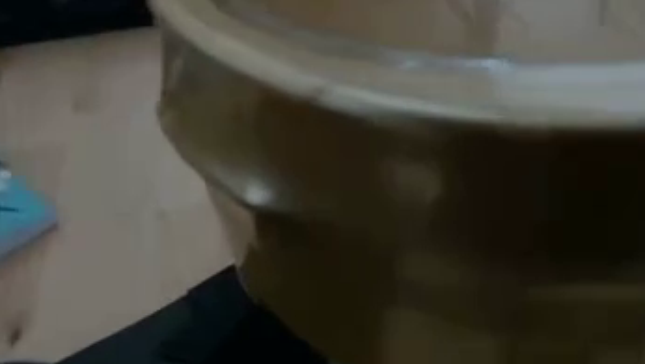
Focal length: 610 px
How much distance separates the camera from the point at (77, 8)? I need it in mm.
417 millimetres
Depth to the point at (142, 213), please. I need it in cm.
28.5 centimetres
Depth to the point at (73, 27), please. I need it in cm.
42.2 centimetres
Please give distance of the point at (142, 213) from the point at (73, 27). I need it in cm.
19.6 centimetres
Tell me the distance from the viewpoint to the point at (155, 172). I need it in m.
0.307 metres
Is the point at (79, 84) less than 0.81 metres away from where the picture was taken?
yep
